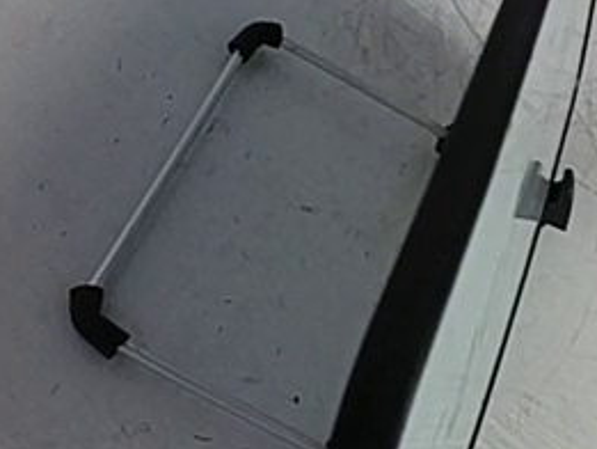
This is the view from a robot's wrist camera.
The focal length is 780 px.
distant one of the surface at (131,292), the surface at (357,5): surface at (357,5)
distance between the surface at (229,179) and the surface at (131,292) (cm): 6
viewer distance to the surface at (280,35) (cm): 34
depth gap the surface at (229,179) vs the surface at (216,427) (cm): 4
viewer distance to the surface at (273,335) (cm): 28
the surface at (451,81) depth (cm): 38
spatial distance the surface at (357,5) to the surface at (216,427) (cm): 22
